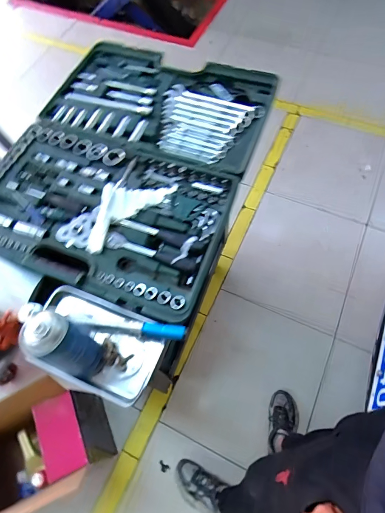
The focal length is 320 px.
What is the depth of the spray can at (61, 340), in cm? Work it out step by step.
Edges: (22, 325), (104, 363)
Actual span ≈ 13.7 cm
Span in the image = √((104 - 22)² + (363 - 325)²) = 90 px
Depth = focal length · actual span / span in the image = 320 · 13.7 / 90 = 48.7 cm
